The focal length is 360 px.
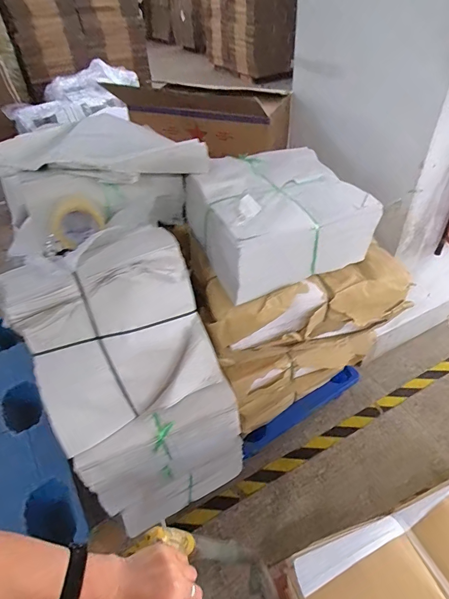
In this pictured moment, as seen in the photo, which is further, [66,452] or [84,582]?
[66,452]

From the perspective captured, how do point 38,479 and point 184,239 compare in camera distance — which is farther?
point 38,479

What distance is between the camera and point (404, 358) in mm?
1718

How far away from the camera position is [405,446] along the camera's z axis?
55.45 inches

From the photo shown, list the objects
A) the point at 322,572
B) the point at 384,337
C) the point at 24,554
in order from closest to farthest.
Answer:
the point at 24,554
the point at 322,572
the point at 384,337

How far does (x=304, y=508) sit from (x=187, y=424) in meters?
0.709

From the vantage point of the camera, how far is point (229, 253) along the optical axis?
2.665 feet

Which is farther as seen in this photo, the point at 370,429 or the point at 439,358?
the point at 439,358

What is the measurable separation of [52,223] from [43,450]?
0.896 metres

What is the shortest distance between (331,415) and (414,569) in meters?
0.960

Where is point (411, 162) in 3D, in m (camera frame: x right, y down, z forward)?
(0.565, -0.415, 1.098)

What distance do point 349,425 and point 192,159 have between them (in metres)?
1.201

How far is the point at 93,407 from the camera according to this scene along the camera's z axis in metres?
0.806

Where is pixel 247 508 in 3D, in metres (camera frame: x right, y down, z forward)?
(0.082, 0.735, 1.277)

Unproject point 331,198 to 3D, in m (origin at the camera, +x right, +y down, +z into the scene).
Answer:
(0.265, -0.251, 0.900)

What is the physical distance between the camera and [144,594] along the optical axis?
43.3 cm

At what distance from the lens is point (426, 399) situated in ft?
5.138

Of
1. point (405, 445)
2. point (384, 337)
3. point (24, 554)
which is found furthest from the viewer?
point (384, 337)

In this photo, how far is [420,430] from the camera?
146.1 cm

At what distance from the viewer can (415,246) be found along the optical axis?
1309mm

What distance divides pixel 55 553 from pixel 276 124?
144.4cm

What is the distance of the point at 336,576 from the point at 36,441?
1.161 m

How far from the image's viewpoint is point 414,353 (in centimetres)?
174.2
